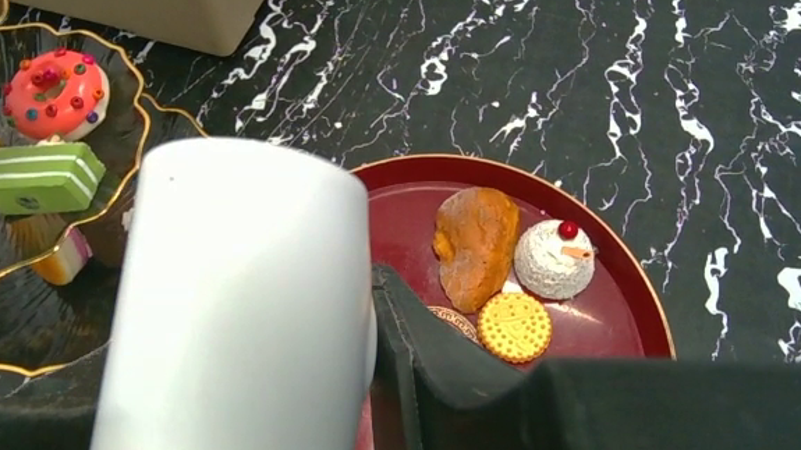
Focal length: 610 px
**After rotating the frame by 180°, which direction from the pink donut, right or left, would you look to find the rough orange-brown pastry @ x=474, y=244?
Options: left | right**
left

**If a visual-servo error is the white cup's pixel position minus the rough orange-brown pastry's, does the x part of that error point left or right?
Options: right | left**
left

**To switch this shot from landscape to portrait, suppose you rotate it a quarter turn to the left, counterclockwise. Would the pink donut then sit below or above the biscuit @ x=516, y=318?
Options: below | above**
below

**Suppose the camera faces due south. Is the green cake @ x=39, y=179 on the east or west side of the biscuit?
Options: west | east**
east

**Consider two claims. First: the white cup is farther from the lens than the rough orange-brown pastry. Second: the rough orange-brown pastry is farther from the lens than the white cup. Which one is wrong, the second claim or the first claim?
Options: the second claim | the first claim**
the first claim

